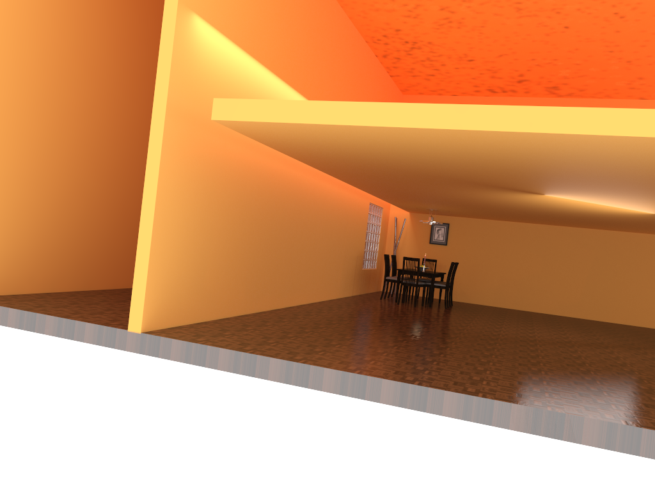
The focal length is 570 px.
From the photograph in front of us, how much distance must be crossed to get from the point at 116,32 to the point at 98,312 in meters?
3.48

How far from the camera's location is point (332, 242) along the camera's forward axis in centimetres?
872

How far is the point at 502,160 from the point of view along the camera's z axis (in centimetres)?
469

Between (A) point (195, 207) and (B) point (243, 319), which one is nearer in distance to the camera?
(A) point (195, 207)

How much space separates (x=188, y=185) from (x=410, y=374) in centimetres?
245

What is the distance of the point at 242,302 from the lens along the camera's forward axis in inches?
240

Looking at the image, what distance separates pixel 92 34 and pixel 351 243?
16.6 feet

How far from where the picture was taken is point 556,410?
3510 mm

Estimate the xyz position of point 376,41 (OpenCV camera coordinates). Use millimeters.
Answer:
(788, -3282, 9139)

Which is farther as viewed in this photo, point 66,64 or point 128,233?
point 128,233

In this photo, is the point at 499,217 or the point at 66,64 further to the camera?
the point at 499,217

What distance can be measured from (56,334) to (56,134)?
2379 millimetres

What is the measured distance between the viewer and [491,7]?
24.4 feet

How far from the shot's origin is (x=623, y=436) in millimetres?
3362

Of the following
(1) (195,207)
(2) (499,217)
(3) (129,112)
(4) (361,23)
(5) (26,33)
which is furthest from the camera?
(2) (499,217)

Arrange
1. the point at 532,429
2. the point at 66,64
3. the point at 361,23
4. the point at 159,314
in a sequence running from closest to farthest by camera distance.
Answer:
1. the point at 532,429
2. the point at 159,314
3. the point at 66,64
4. the point at 361,23

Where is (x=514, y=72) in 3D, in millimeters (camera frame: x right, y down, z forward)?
(3251, -3006, 9856)

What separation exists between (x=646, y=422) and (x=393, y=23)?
21.6 ft

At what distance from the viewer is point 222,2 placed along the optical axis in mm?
5092

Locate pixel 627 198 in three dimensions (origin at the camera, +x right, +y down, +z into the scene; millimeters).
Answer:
(3223, -505, 6087)

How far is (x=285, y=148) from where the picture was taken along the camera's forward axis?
5.30m

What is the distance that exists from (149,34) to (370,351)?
16.7 feet

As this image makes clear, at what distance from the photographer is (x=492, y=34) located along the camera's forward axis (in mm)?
8331
